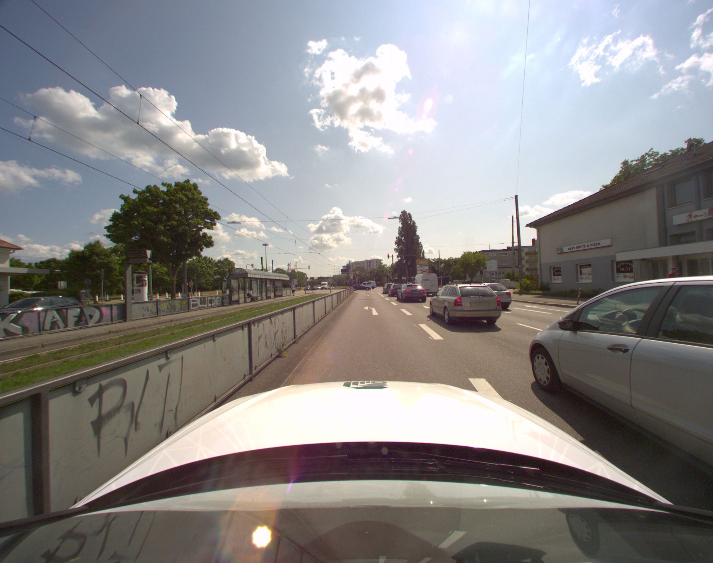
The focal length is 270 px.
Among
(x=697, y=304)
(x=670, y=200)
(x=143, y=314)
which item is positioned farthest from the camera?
(x=670, y=200)

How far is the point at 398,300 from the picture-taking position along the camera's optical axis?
2260 centimetres

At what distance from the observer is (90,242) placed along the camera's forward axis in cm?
3905

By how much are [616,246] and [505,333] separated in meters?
17.0

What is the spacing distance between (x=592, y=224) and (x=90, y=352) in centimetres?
2802

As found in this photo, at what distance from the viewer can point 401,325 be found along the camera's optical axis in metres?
9.45

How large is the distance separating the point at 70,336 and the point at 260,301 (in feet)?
56.2

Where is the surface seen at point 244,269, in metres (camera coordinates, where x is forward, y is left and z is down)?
(22.46, 9.86, -0.89)

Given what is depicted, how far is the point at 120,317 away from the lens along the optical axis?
12.3 meters

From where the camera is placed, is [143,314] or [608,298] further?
[143,314]

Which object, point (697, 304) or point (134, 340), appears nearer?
point (697, 304)

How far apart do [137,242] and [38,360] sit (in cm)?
2856

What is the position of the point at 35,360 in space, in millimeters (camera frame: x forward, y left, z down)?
(6402, 7830, 1913)

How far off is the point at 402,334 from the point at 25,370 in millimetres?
8452

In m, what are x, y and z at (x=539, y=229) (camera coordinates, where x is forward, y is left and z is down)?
(25.48, -17.01, -4.72)

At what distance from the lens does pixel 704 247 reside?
11780 millimetres

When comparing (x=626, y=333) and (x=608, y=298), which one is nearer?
(x=626, y=333)

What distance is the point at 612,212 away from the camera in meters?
18.2

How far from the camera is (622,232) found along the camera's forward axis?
57.4 feet

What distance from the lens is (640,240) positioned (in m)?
16.4

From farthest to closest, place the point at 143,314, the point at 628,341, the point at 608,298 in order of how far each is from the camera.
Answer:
the point at 143,314
the point at 608,298
the point at 628,341

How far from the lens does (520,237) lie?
105ft

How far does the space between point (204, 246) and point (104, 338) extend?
70.7 feet
